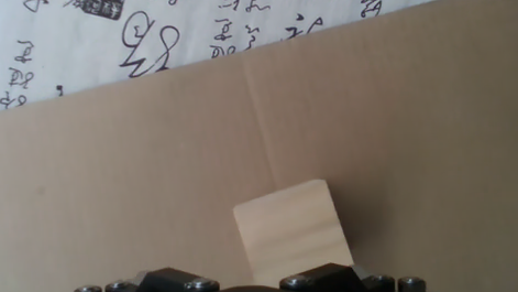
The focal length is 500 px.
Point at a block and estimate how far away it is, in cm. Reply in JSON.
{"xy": [294, 229], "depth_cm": 31.7}
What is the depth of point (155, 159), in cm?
36.8
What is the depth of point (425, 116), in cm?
36.9
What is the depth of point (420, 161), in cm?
36.6
